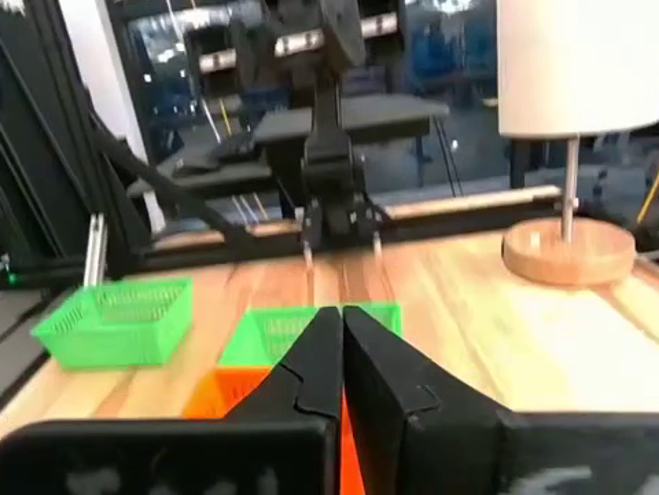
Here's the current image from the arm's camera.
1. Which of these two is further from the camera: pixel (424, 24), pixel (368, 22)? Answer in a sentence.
It's pixel (424, 24).
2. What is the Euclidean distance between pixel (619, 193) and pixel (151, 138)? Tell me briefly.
Close to 3.54 m.
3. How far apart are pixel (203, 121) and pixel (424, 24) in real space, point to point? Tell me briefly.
Roughly 1.81 m in a straight line.
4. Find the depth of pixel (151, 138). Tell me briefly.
Maybe 3.49 m.
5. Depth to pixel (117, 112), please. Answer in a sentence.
The camera is 3.16 m from pixel (117, 112).
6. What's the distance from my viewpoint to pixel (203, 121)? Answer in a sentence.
Pixel (203, 121) sits about 3.44 m away.
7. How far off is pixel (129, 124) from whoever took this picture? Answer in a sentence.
It's 3.21 m away.
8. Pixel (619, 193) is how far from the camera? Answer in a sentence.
It's about 3.26 m away.
